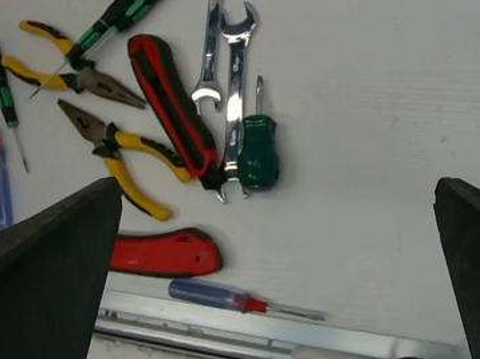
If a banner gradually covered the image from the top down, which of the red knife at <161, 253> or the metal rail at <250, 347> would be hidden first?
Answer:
the red knife
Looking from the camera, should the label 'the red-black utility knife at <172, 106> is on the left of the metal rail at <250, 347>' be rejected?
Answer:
no
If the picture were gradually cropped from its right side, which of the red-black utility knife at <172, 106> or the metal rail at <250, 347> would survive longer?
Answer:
the red-black utility knife
